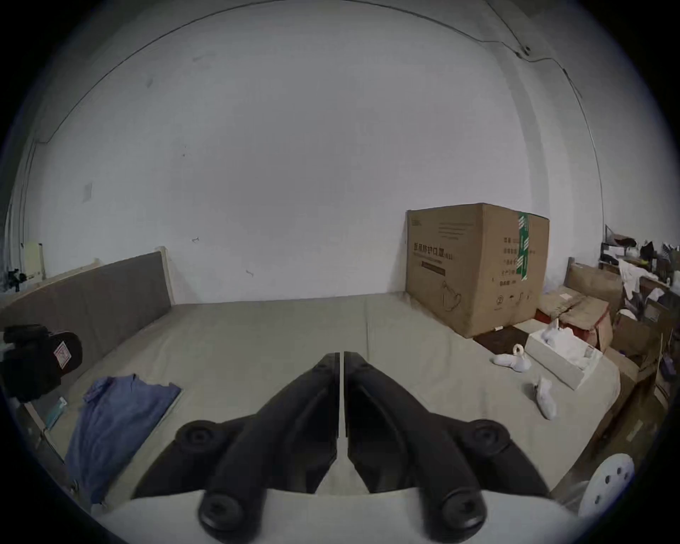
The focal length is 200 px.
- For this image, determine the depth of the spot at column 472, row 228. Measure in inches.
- The depth is 23.5 in.
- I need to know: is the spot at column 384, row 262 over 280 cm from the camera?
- no
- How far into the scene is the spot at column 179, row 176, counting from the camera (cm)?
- About 87.1 cm.
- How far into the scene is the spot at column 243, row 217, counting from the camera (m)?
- That's 0.992 m.
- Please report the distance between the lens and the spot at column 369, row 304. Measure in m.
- Its depth is about 1.005 m.
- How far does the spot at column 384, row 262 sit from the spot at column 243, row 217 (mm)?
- Roughly 840 mm in a straight line.
